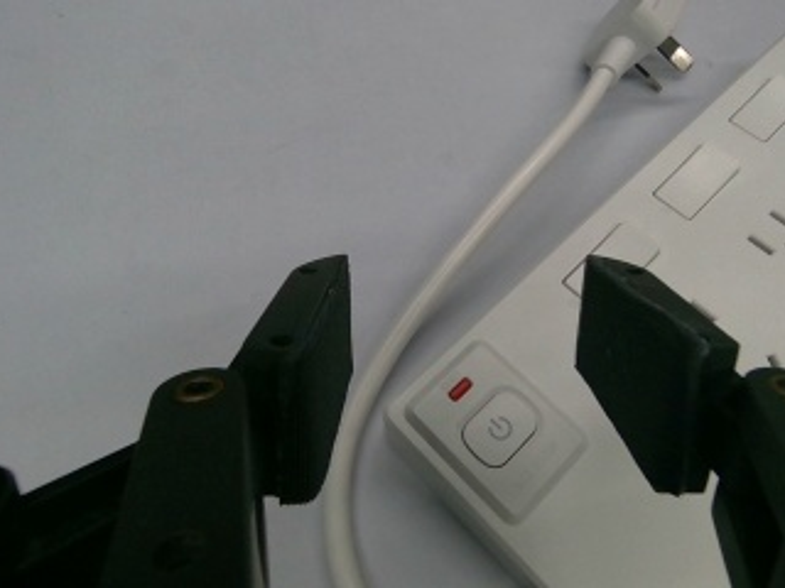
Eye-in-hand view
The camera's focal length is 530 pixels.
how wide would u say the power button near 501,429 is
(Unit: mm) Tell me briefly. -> The power button near 501,429 measures 13mm across.
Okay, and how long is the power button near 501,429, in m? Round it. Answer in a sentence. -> The longest visible dimension of the power button near 501,429 is 0.02m.
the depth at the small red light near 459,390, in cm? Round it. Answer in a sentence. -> From where the picture was taken, the small red light near 459,390 is about 13cm away.
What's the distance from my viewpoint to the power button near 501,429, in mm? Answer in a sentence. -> The range from the camera to the power button near 501,429 is 129mm.
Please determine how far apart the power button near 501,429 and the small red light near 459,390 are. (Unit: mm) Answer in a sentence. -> Measured in 3D, the distance from the power button near 501,429 to the small red light near 459,390 is 14mm.
